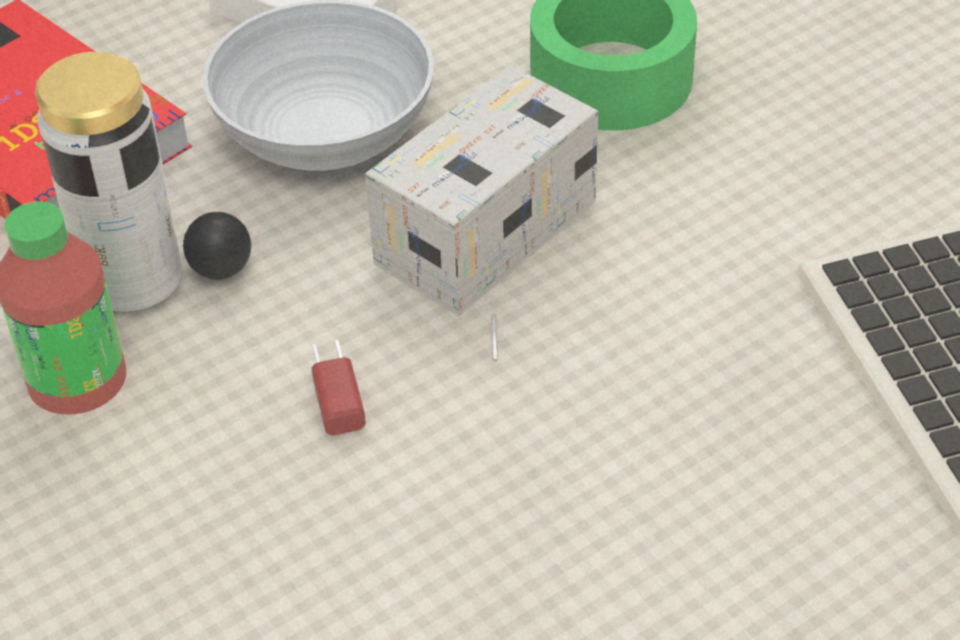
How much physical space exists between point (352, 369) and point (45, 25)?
0.37m

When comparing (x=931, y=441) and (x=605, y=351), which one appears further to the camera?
(x=605, y=351)

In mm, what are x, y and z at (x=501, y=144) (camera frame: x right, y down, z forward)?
(12, -100, 1046)

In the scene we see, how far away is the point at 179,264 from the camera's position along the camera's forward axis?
106.8 cm

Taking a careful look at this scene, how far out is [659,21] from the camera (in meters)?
1.19

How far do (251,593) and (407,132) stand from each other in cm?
36.1

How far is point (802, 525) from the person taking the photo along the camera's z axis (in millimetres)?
946

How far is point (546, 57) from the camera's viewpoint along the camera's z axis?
115.0 centimetres

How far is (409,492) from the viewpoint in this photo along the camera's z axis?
967 mm

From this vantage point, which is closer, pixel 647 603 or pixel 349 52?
pixel 647 603

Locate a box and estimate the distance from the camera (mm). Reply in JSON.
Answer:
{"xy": [482, 188], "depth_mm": 1021}

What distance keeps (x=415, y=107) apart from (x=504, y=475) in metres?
0.26

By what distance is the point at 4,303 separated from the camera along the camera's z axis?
3.151 feet

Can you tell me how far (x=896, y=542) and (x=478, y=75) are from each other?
0.44 m

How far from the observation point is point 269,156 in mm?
1106

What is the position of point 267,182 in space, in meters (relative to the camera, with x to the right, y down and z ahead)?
(-0.132, -0.085, 1.139)

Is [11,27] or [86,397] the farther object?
[11,27]

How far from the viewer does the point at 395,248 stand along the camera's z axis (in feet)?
3.47
